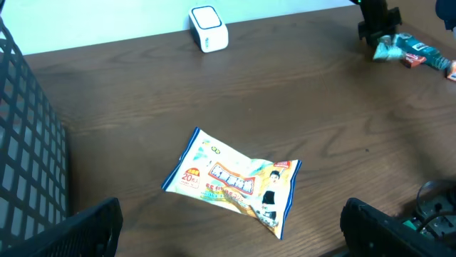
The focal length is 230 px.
Is the yellow snack bag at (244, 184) within a radius of 50 cm around the gripper fingertips? Return a boolean. true
